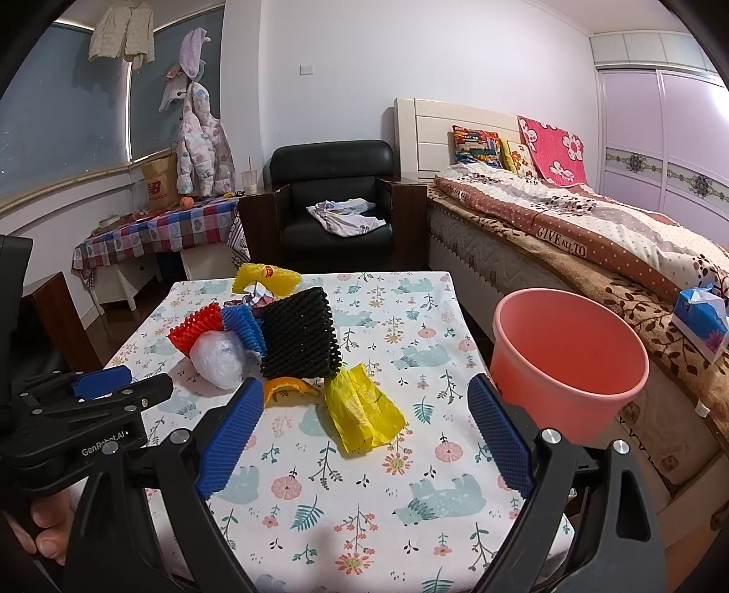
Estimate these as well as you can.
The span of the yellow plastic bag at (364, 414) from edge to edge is 0.052 metres.
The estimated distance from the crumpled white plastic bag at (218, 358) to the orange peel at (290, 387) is 0.081 metres.
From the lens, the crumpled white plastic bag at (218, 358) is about 0.249 metres away.
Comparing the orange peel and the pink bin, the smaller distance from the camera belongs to the orange peel.
